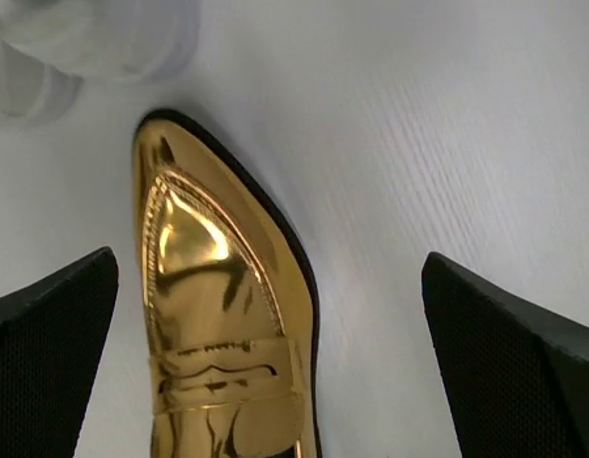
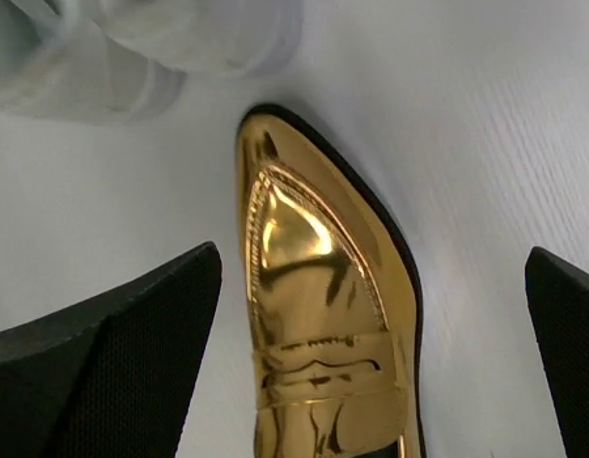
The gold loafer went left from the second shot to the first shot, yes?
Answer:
Yes
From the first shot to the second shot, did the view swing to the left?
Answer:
Yes
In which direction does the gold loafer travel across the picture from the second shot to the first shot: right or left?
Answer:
Left
